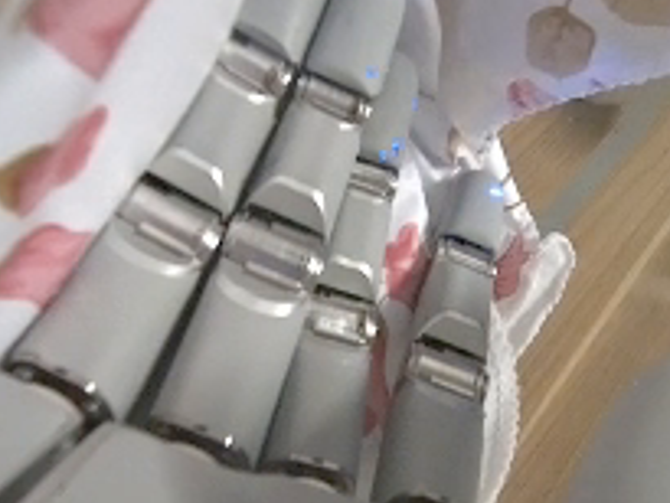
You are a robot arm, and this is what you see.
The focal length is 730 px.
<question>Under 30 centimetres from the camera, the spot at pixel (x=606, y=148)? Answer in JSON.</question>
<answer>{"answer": false}</answer>
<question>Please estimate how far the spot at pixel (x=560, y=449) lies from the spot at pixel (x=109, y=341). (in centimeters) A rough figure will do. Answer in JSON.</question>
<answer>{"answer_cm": 38}</answer>
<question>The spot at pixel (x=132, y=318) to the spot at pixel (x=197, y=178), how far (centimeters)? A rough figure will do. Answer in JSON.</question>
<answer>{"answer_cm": 2}</answer>
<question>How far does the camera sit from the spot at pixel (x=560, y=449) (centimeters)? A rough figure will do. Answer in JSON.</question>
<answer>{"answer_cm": 42}</answer>
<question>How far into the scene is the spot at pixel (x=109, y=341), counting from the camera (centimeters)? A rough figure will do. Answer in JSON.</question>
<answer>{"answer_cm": 9}</answer>
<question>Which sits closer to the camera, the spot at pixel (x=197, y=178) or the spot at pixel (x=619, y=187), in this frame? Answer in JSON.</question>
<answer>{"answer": "spot at pixel (x=197, y=178)"}</answer>
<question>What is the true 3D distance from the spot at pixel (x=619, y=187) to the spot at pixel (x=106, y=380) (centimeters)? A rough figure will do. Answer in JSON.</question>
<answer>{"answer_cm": 39}</answer>
